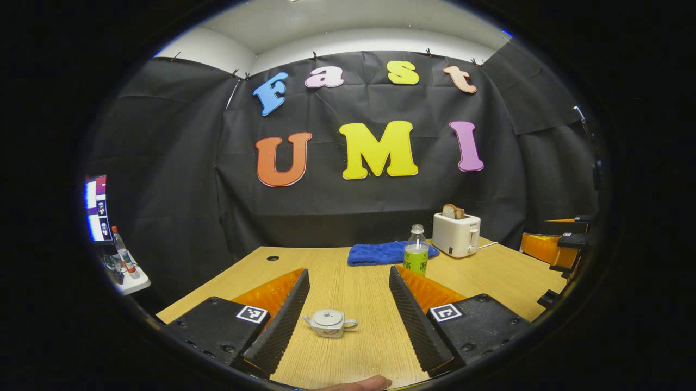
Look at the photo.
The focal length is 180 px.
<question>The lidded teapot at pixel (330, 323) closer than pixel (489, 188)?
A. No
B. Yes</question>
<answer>B.</answer>
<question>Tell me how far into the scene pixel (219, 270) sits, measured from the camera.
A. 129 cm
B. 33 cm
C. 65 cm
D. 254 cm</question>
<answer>C.</answer>
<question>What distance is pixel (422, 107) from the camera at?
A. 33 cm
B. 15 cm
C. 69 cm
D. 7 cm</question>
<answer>C.</answer>
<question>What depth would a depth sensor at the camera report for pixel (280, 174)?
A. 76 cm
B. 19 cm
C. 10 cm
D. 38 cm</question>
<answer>A.</answer>
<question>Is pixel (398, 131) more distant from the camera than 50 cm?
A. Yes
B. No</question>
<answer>A.</answer>
